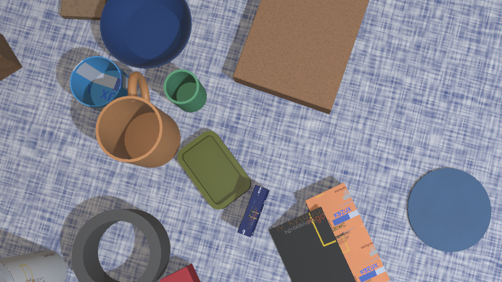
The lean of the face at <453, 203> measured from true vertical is 90 deg.
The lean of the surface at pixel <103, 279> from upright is 0 deg.
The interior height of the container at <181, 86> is 0.056 m.
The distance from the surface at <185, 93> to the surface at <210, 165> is 0.097 m.
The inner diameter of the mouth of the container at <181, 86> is 0.035 m.
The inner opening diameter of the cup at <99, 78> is 0.057 m.
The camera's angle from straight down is 8 deg.
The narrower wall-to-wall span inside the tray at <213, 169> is 0.046 m.
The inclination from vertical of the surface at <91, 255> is 0 deg.
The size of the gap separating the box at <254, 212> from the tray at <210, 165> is 0.008 m.
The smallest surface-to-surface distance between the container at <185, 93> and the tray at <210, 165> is 0.031 m.
